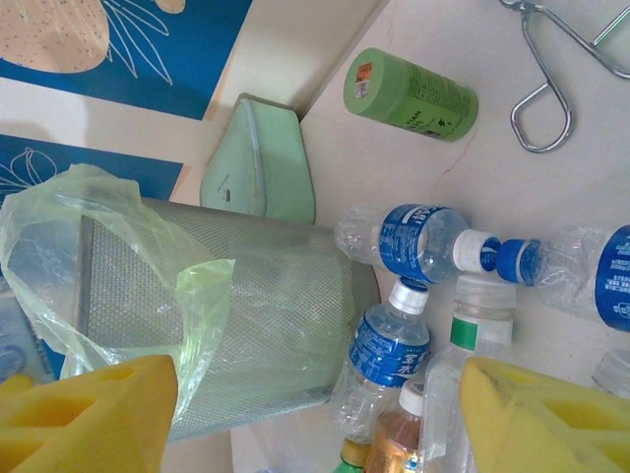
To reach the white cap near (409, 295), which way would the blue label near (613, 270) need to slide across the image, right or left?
left

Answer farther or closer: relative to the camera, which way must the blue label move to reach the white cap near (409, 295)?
farther

